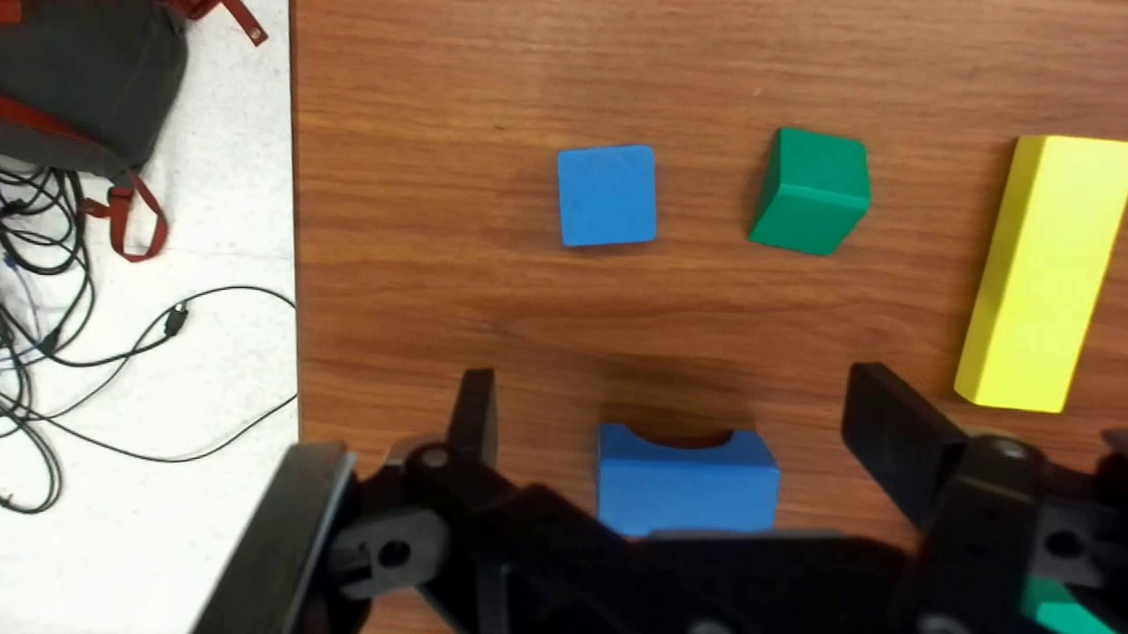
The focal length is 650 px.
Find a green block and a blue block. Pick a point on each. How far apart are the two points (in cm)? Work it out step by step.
Green block: pixel (812, 205), depth ≈ 20.7 cm
Blue block: pixel (609, 208), depth ≈ 19.9 cm
Offset across the image ≈ 6.6 cm
Depth offset = 20.7 − 19.9 = 0.8 cm
Total distance = √(offset across the image² + depth offset²) = √(6.6² + 0.8²) = 6.6 cm
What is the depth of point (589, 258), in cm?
23.6
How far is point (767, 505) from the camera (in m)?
0.215
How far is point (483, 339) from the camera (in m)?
0.247
